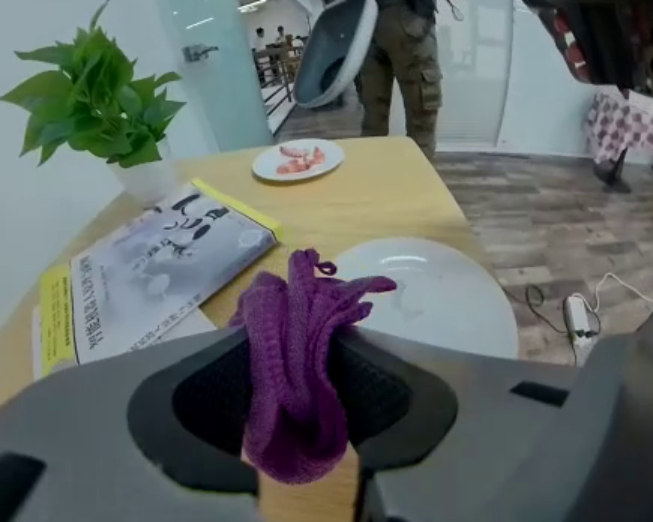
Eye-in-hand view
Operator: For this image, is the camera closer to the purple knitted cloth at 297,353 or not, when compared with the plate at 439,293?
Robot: Yes
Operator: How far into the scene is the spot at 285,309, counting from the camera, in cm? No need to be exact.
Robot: About 10 centimeters
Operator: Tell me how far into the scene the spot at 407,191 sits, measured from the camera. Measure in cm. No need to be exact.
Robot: About 28 centimeters
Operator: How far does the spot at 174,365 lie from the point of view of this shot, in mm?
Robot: About 63 millimeters
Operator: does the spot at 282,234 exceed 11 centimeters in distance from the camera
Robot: Yes
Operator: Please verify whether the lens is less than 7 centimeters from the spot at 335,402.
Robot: No
